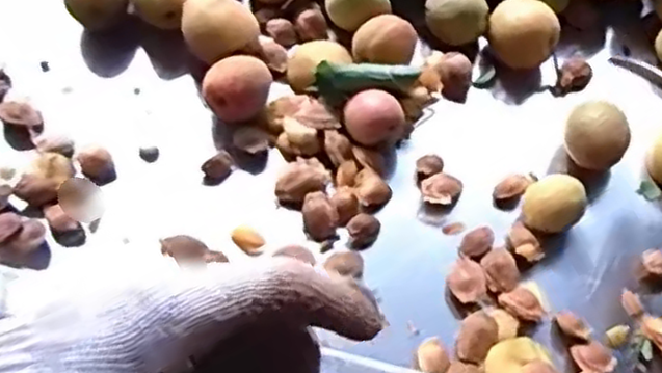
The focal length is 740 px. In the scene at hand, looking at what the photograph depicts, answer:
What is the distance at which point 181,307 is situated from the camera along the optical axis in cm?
24.3

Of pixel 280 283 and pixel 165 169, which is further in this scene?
pixel 165 169

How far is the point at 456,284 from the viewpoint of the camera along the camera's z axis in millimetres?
405

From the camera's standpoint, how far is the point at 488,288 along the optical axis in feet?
1.327

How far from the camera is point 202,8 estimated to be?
46.5 cm

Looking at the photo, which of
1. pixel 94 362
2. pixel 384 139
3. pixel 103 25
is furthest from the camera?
pixel 103 25

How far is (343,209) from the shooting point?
430mm

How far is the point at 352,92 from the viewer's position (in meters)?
0.455

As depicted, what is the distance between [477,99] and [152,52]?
21.7cm

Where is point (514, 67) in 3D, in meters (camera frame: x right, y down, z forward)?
(0.124, -0.080, 0.486)

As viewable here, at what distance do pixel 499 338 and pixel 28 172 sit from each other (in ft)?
0.917

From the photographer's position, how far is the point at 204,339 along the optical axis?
0.809ft

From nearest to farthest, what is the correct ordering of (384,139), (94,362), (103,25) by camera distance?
(94,362) < (384,139) < (103,25)

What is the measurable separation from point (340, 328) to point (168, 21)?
0.964 ft

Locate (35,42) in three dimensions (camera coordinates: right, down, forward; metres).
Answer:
(-0.191, -0.094, 0.501)

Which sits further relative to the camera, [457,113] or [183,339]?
[457,113]

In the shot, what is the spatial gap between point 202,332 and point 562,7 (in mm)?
374

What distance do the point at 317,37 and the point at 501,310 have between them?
0.721 ft

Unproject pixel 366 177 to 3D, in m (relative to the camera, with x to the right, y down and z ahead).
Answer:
(0.021, -0.006, 0.436)

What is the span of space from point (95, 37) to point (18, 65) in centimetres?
5.0

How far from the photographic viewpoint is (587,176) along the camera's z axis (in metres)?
0.442

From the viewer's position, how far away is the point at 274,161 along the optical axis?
0.457m

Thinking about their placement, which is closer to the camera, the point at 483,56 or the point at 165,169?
the point at 165,169
